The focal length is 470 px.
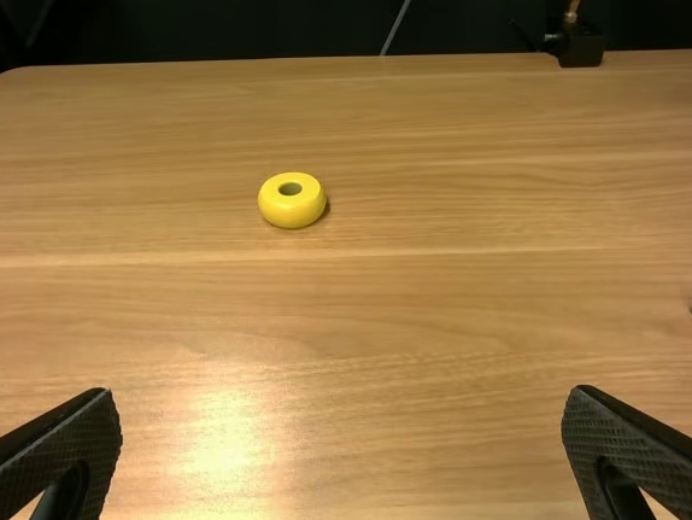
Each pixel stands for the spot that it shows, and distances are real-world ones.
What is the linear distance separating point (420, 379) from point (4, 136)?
447 mm

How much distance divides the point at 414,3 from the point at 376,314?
450 mm

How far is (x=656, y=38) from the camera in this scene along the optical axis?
596mm

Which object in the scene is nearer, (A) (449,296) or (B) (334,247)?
(A) (449,296)

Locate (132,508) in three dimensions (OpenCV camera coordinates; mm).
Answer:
(-91, 105, 198)

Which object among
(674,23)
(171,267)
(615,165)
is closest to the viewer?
(171,267)

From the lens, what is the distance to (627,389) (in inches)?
9.36

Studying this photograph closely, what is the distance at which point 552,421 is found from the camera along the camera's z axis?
0.225 m

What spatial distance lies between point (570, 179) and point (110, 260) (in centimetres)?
34.7

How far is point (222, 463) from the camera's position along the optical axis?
0.694 ft

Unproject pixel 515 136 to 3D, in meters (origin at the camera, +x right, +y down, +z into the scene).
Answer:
(0.151, -0.110, 0.422)

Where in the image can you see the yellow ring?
[293,214]

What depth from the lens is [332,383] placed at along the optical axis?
0.793 ft

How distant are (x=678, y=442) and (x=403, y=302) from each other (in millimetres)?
217

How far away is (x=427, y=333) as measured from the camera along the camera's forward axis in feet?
0.869

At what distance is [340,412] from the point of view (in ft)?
0.755

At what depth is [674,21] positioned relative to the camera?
1.926 feet

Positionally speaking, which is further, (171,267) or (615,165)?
(615,165)
